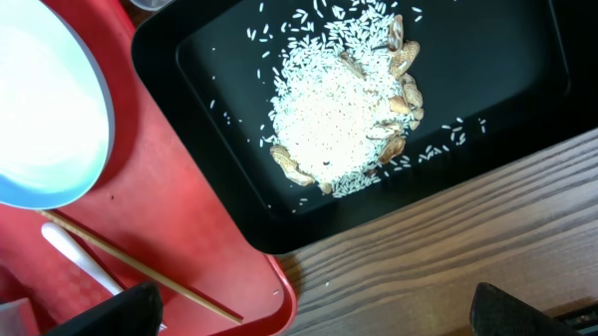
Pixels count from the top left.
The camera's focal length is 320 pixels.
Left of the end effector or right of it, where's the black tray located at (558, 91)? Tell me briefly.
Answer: Right, judging by the image.
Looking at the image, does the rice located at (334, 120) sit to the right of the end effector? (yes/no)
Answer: Yes.
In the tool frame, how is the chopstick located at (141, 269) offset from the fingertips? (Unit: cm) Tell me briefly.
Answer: Move 17.5 cm left, 14.4 cm down and 18.0 cm forward.
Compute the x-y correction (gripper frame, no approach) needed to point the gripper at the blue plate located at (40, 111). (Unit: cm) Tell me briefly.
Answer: 23.0 cm left and 1.2 cm up in the gripper frame.
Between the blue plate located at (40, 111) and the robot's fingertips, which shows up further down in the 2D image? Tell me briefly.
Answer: In the 2D image, the robot's fingertips appear further down.
